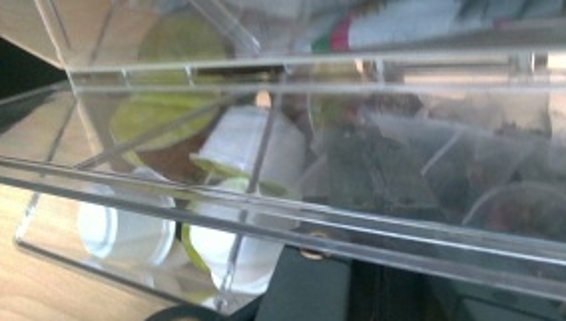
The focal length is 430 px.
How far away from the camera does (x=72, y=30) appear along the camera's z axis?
195 millimetres

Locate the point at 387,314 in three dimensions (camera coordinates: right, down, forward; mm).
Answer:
(19, 27, 76)

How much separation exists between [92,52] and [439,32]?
16.0 cm

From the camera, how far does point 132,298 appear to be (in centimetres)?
27.6

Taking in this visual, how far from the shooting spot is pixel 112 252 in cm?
21.5

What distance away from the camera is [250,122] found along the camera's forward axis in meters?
0.191

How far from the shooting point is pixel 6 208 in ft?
1.381

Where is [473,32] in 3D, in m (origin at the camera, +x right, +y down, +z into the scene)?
(0.050, -0.034, 0.109)

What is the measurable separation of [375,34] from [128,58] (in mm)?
124

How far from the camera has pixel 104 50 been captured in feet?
0.667

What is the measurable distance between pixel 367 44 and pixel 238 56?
0.057 meters

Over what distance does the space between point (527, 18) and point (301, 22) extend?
0.217ft

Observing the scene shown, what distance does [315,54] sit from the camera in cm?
14.3

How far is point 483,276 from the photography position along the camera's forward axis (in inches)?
2.43

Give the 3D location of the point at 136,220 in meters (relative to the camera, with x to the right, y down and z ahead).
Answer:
(-0.070, 0.029, 0.218)

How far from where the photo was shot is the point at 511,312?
5.4 centimetres
